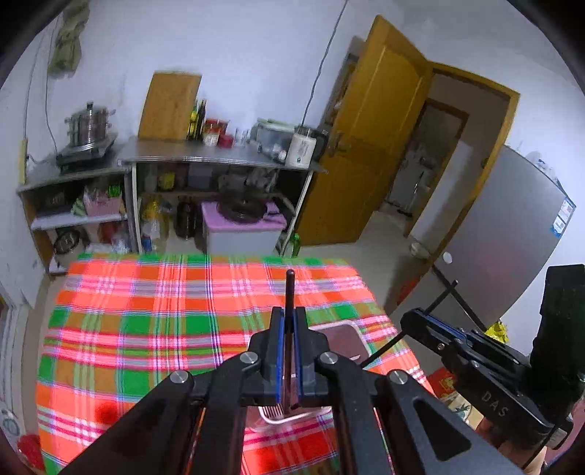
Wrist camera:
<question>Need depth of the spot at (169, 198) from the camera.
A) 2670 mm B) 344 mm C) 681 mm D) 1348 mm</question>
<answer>D) 1348 mm</answer>
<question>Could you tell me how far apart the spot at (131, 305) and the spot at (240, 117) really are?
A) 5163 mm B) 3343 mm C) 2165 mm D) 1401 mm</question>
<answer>D) 1401 mm</answer>
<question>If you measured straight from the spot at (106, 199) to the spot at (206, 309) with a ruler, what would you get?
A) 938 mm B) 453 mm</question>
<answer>A) 938 mm</answer>
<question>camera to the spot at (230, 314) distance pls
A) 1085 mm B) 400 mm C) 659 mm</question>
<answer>B) 400 mm</answer>
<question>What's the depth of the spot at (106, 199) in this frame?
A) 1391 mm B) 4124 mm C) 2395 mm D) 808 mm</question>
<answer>D) 808 mm</answer>
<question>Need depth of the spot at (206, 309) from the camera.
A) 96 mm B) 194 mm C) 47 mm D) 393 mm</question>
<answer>D) 393 mm</answer>
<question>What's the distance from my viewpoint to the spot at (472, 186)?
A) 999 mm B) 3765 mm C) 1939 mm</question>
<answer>C) 1939 mm</answer>
